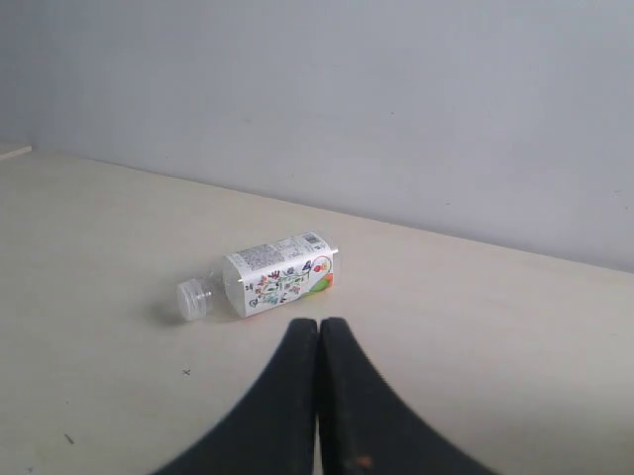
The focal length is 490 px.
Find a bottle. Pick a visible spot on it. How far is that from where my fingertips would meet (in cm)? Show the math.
Where the fingertips would meet: at (313, 347), depth ≈ 12.0 cm
Bottle: at (267, 276), depth ≈ 51.7 cm
Ahead = object depth - fingertip depth = 51.7 - 12.0 = 39.7 cm
Right of the fingertips ≈ -5.0 cm
Down from the fingertips ≈ 3.0 cm
Distance = sqrt(ahead^2 + right^2 + down^2) = sqrt(39.7^2 + (-5.0)^2 + 3.0^2) = 40.1 cm
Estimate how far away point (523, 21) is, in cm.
56.2
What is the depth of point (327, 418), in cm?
9.2
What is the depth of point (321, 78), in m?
0.70
